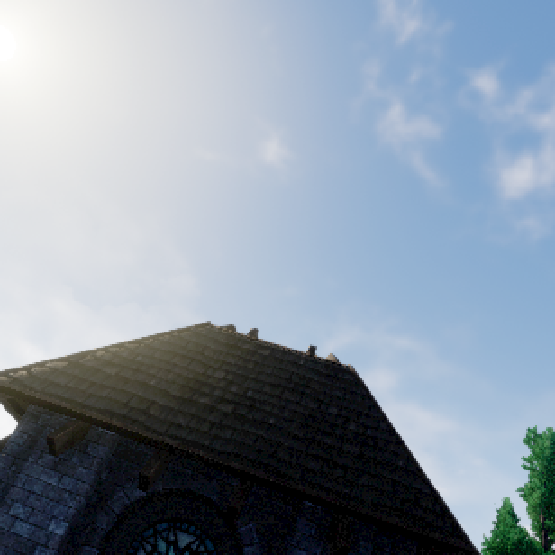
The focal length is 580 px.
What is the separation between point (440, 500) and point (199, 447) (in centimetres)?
332

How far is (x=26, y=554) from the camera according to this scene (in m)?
6.87

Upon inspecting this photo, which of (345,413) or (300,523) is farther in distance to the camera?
(345,413)

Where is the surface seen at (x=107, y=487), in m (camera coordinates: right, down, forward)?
(-2.44, 3.06, 7.75)

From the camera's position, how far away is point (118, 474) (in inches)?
310

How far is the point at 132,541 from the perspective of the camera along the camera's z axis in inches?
295

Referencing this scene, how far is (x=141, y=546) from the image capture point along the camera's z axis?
7.53m

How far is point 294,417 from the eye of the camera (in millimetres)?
8784

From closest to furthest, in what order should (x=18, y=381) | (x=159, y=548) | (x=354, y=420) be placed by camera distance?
(x=159, y=548) < (x=18, y=381) < (x=354, y=420)

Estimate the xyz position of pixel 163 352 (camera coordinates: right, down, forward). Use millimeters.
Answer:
(-2036, 1416, 9903)

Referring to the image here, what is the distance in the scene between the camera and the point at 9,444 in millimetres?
7993

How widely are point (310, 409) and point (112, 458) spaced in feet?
10.4

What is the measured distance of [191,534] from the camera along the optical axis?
7.66 metres

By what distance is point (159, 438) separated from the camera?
758 cm

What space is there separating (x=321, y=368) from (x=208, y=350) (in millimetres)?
2094

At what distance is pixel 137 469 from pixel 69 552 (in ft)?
4.62

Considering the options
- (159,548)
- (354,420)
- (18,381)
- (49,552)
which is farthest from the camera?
(354,420)

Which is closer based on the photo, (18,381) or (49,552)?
(49,552)

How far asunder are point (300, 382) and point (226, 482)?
251cm

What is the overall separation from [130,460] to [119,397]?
0.95 m

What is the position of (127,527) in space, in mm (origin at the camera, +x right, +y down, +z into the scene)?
(-2096, 3523, 7499)

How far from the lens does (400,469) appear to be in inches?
321

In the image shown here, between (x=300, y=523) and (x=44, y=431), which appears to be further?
(x=44, y=431)
